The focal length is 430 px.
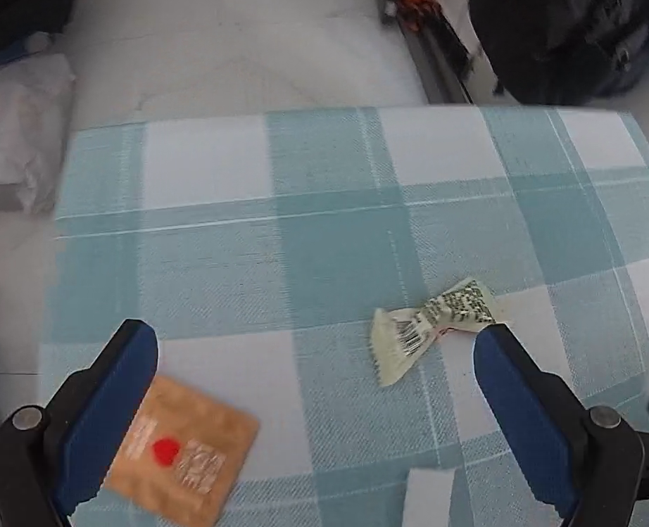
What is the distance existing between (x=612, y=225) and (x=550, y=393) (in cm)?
23.5

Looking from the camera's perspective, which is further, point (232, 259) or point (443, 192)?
point (443, 192)

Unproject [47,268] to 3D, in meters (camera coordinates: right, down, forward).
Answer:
(-0.154, 0.007, 0.208)

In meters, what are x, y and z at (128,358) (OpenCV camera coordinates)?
(-0.045, 0.023, 0.092)

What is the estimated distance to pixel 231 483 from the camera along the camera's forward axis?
7.04 inches

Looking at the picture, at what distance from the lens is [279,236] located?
0.752 feet

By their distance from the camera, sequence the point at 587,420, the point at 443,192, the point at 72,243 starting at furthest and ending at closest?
the point at 443,192 > the point at 72,243 > the point at 587,420

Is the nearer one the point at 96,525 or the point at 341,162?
the point at 96,525

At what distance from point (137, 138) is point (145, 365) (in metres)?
0.19

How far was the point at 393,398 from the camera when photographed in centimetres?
20.3

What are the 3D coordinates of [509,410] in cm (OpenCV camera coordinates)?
(4.2, 3.5, 8.9)

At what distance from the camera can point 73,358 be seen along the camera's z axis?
0.19m

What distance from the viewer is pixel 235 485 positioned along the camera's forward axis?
180 millimetres

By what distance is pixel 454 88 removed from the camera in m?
0.85

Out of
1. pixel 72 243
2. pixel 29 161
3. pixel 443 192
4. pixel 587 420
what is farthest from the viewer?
pixel 29 161

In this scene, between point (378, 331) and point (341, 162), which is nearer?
point (378, 331)

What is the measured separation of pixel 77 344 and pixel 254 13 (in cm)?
100.9

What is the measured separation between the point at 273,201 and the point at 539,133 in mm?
196

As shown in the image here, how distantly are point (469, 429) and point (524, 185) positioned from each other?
155 mm

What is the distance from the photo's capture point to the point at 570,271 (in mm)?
236

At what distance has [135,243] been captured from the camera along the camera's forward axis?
0.720 ft

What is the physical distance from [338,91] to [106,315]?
30.16 inches

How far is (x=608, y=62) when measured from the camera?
34.1cm
